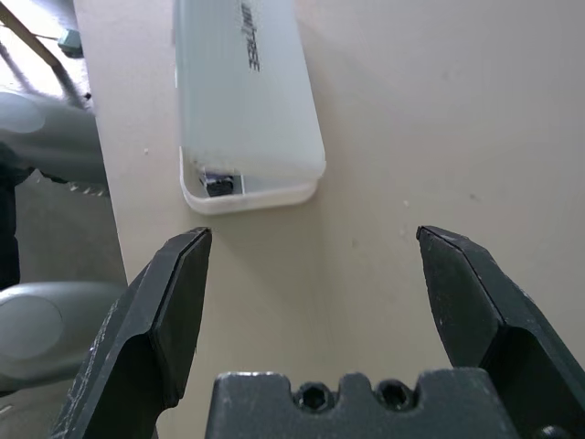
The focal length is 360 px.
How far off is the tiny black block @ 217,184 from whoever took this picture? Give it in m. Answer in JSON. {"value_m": 0.224}
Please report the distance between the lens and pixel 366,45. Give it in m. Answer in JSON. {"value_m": 0.285}
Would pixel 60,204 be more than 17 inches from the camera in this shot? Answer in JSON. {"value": true}
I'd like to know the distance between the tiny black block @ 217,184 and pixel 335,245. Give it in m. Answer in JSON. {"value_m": 0.082}
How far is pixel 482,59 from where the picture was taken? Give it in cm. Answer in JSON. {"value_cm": 28.0}
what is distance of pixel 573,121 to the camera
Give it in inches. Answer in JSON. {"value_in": 10.2}
